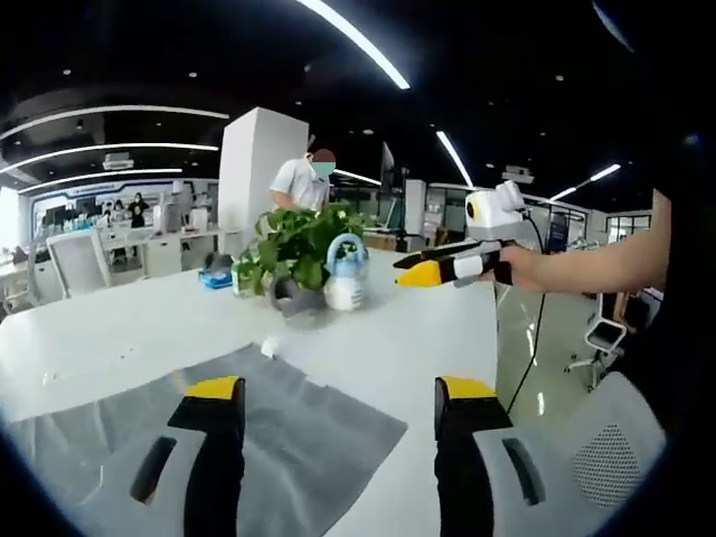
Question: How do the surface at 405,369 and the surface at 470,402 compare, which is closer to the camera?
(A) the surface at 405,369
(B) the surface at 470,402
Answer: B

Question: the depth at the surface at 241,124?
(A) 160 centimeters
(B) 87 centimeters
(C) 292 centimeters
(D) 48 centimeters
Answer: C

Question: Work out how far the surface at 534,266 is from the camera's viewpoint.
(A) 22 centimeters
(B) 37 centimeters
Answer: A

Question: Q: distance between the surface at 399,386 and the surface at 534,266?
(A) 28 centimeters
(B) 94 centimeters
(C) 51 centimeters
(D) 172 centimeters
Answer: A

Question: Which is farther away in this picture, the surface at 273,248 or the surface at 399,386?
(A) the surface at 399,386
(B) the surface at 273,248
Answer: B

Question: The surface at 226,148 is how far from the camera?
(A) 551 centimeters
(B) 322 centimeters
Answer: B

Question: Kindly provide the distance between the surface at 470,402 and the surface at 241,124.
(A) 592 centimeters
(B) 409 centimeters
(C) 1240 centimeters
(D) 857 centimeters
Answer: B

